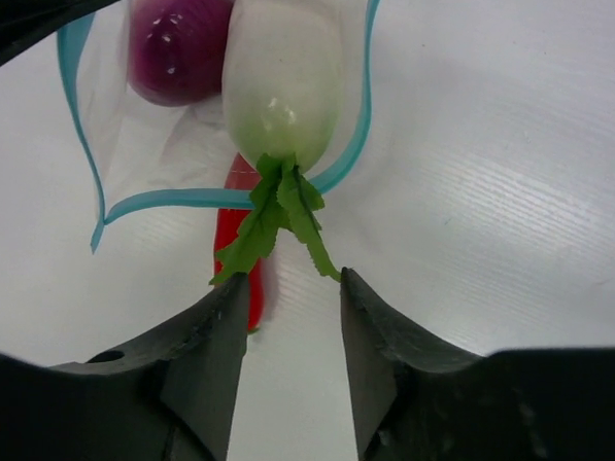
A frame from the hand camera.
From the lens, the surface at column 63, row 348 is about 31.5 centimeters away.
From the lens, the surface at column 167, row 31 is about 19.8 centimeters away.
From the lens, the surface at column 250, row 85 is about 17.1 centimeters away.
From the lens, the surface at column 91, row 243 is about 29.9 centimeters away.
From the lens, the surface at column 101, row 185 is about 29.2 centimeters away.
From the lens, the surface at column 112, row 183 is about 29.0 centimeters away.
